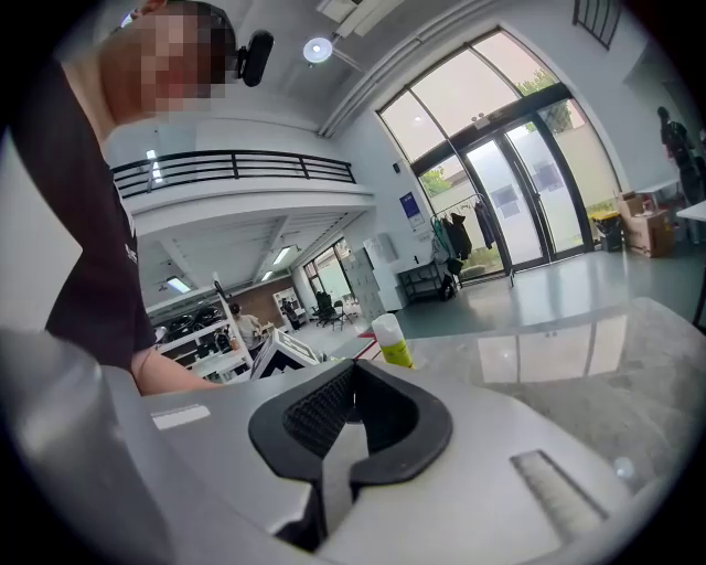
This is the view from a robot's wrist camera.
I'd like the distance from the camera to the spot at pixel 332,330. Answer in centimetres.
The distance between the lens and the spot at pixel 332,330 is 420.7 cm.
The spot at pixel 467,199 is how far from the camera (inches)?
The estimated depth of the spot at pixel 467,199 from the camera is 91.7 in.
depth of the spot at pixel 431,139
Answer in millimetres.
From where the picture was taken, the spot at pixel 431,139 is about 2458 mm away.
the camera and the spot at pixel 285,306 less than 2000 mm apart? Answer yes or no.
No
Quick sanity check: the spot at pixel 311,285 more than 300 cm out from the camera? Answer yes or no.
Yes
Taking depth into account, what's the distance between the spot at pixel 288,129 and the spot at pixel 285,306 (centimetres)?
The straight-line distance between the spot at pixel 288,129 and the spot at pixel 285,306 is 463.1 cm.
